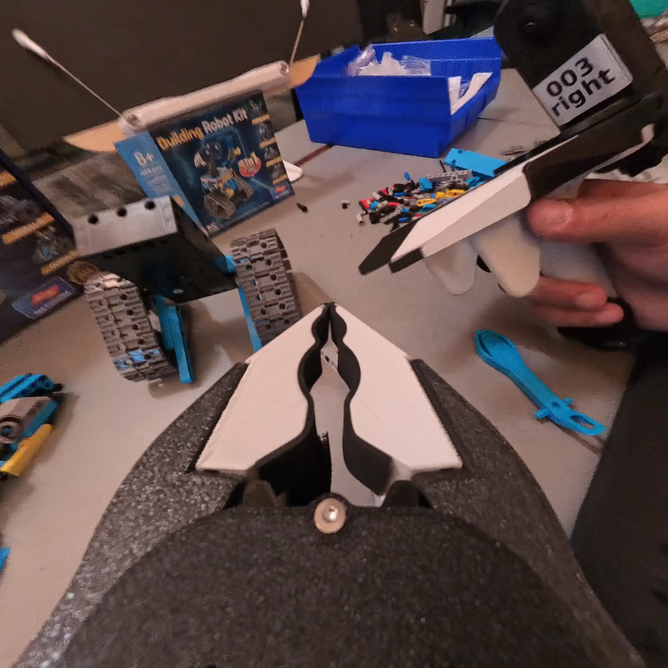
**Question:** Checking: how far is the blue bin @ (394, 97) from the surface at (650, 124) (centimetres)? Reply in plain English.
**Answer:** Just about 38.4 centimetres.

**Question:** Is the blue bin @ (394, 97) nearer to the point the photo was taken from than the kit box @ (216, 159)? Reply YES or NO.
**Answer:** NO.

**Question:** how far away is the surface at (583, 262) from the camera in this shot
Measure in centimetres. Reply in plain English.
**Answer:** It's 17.0 centimetres away.

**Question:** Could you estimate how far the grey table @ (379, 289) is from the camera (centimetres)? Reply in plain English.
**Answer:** The depth is 28.9 centimetres.

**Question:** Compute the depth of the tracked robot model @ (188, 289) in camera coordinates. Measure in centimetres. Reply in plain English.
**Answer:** Looks like 23.1 centimetres.

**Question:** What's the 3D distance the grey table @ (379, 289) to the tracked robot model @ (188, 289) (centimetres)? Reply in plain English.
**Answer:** About 17.7 centimetres, straight-line.

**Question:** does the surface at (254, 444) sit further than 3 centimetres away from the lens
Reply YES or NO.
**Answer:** YES.

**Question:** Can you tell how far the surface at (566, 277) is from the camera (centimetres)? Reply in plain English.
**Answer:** Maybe 17.5 centimetres.

